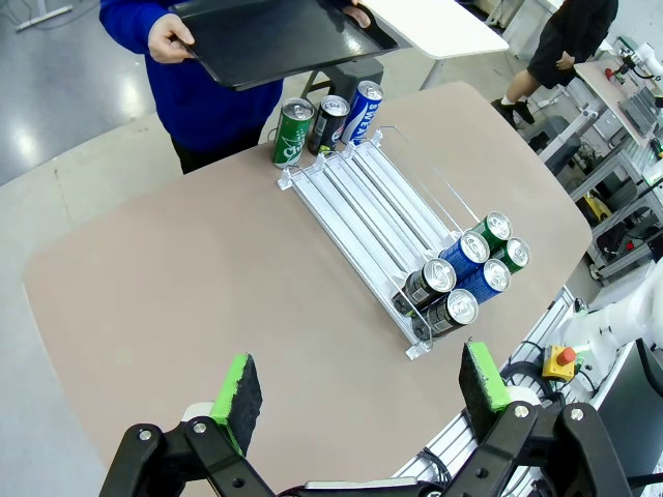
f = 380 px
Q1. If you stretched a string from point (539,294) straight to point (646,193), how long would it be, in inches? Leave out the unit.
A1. 63.4

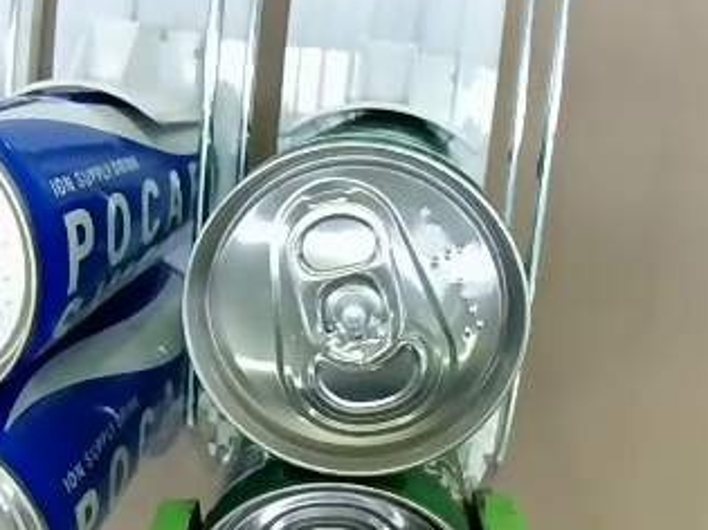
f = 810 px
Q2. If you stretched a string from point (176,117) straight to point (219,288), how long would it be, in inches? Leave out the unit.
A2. 5.3

